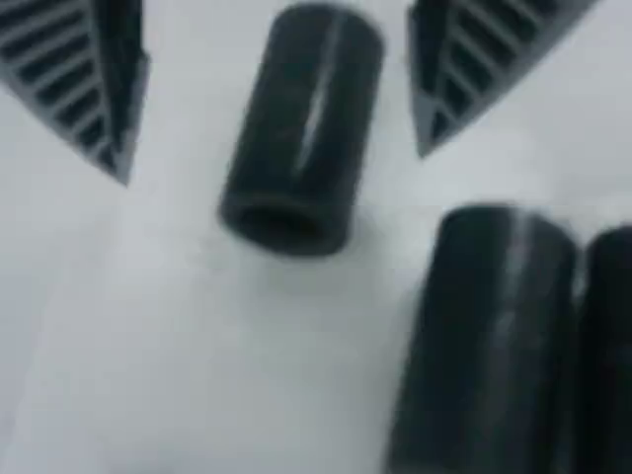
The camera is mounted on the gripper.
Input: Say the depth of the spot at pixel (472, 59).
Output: 73 millimetres
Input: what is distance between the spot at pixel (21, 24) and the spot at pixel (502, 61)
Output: 70 millimetres
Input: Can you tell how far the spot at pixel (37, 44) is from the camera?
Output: 66 millimetres
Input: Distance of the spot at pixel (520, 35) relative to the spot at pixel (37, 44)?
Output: 71 millimetres
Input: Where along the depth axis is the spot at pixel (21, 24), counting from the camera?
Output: 62 millimetres
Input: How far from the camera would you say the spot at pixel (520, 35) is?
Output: 64 millimetres
